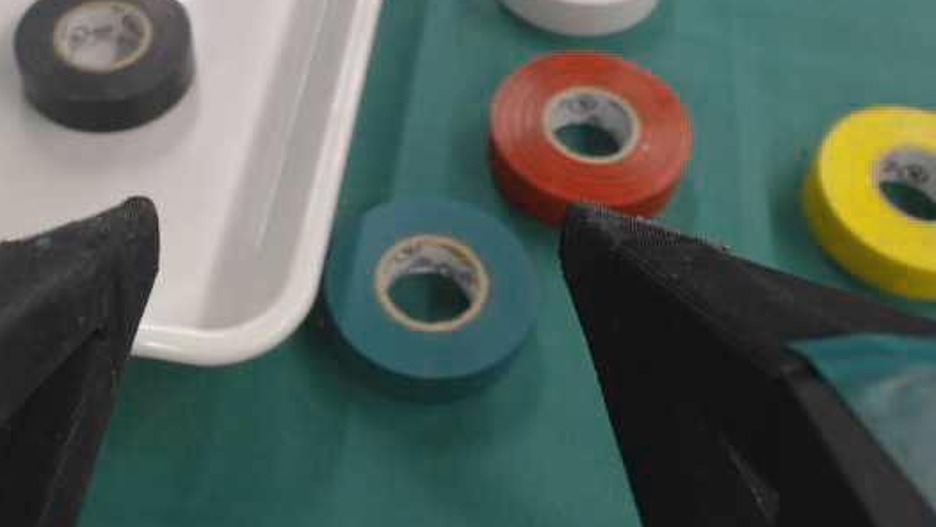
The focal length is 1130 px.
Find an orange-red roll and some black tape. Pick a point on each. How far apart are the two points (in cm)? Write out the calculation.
Orange-red roll: at (605, 91), depth ≈ 42.5 cm
Black tape: at (104, 47), depth ≈ 44.8 cm
Offset across the image ≈ 19.4 cm
Depth offset = 44.8 - 42.5 = 2.3 cm
Distance = sqrt(offset across the image^2 + depth offset^2) = sqrt(19.4^2 + 2.3^2) = 19.5 cm
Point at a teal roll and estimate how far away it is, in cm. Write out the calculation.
Location: (424, 358)
Edge pixels: (326, 299), (536, 299)
Size in the image = 536 - 326 = 210 px
True size ≈ 6.8 cm
Depth = focal length * true size / size in the image = 1130 * 6.8 / 210 = 36.6 cm
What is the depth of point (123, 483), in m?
0.346
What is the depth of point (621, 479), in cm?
35.1
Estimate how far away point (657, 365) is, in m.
0.131
